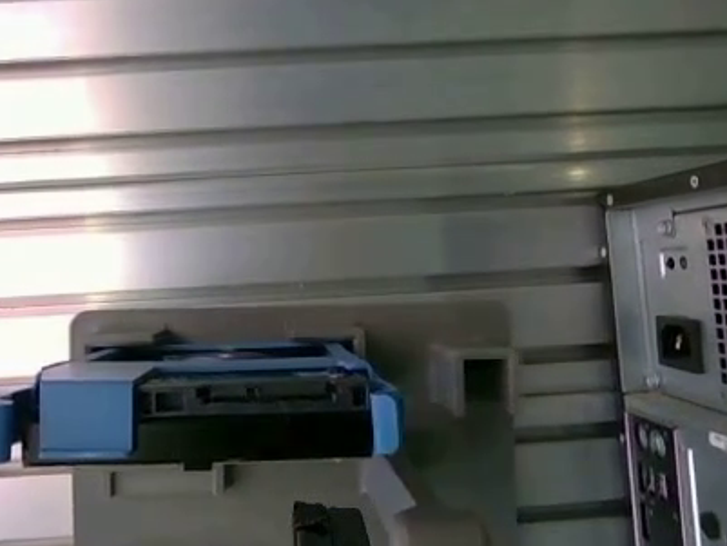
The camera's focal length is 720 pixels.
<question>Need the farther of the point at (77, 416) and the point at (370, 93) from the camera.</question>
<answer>The point at (370, 93) is farther.</answer>
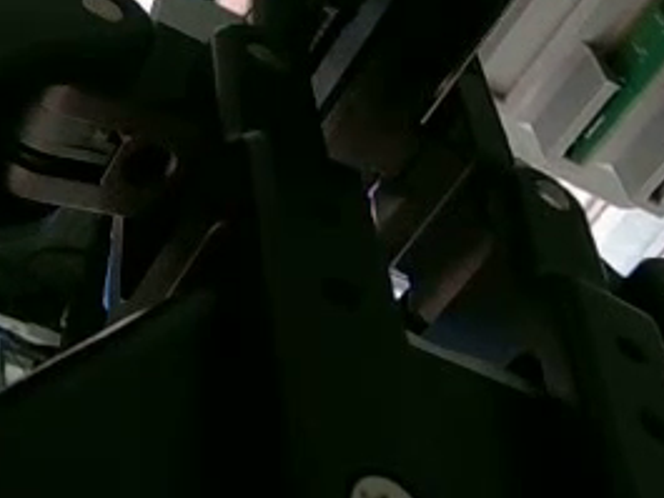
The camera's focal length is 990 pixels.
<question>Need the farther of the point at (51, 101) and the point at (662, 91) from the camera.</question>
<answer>The point at (662, 91) is farther.</answer>
